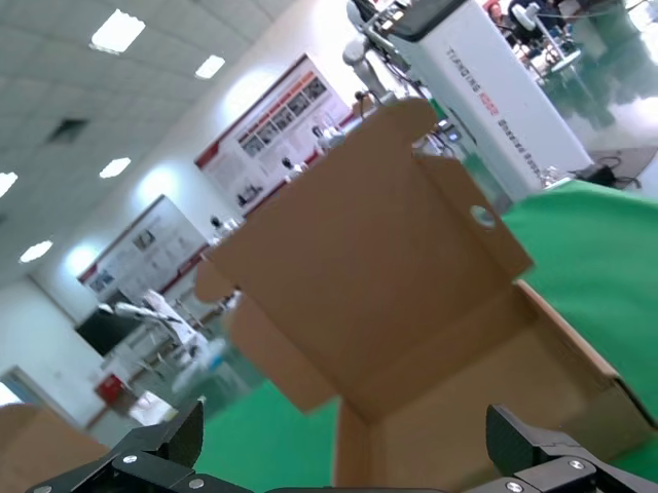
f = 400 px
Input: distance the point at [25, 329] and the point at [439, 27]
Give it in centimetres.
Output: 693.3 centimetres
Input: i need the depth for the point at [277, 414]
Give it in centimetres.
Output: 67.6 centimetres
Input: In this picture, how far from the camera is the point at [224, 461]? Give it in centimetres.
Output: 66.6 centimetres
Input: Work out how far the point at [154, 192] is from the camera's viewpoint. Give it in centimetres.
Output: 655.0 centimetres
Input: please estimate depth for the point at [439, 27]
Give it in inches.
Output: 60.3 inches
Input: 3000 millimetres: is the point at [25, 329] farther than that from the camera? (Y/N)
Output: Y
